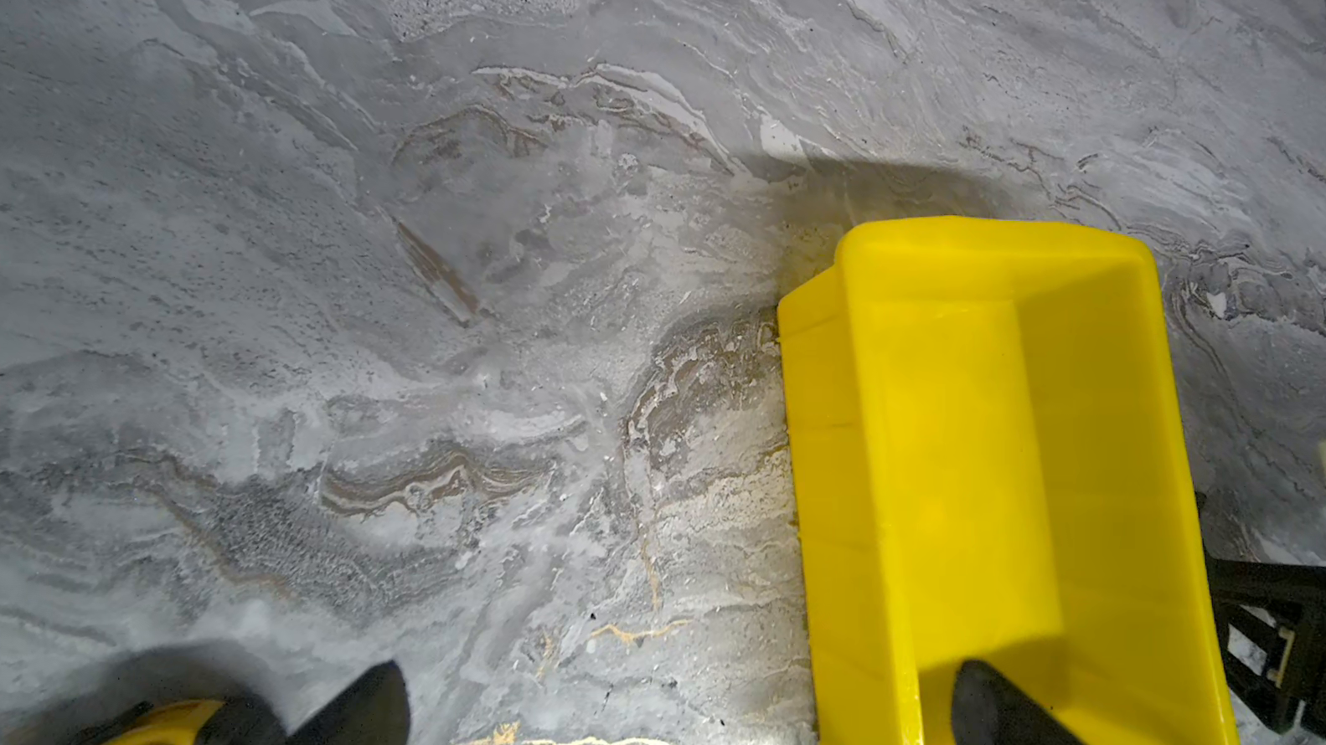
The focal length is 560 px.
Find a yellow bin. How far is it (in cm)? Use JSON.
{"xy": [1002, 528], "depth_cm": 31.3}
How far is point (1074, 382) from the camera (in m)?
0.304
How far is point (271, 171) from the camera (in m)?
0.223
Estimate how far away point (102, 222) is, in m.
0.203
